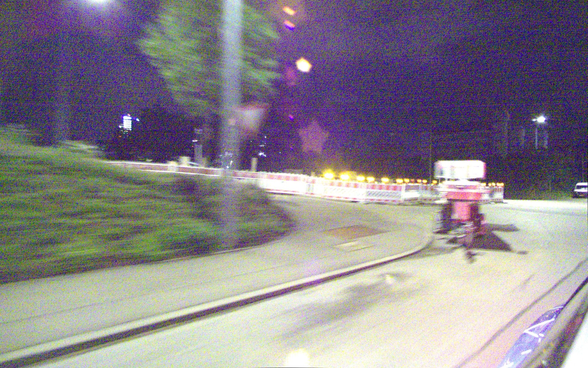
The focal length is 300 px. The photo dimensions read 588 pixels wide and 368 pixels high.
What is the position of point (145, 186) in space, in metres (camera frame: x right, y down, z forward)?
(-4.10, 0.17, 8.61)

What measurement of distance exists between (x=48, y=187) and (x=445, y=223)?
378 inches

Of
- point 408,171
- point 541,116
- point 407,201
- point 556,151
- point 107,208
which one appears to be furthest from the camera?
point 556,151

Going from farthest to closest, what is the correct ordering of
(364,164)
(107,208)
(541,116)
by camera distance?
1. (364,164)
2. (541,116)
3. (107,208)

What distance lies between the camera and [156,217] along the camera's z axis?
6926 mm

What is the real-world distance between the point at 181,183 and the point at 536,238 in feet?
32.7

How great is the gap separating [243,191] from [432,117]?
32296mm

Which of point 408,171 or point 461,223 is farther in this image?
point 408,171

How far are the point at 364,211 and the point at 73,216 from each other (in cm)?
898

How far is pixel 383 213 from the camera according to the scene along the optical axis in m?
11.3

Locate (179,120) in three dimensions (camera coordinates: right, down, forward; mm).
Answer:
(-20505, -10600, 56473)

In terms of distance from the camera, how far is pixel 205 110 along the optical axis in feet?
31.0

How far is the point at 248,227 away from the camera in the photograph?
24.2 feet

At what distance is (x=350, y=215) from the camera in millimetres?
10502

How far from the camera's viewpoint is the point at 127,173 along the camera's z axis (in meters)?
8.73

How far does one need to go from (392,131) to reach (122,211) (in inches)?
1647

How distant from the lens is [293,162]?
32.8m

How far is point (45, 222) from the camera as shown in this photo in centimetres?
607

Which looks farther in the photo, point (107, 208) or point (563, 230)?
point (563, 230)

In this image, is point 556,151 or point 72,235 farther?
point 556,151

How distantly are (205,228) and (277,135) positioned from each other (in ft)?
117

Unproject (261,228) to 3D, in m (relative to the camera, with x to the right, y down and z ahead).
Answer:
(-0.74, 1.20, 7.96)

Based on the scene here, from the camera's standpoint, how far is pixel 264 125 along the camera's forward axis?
4155cm
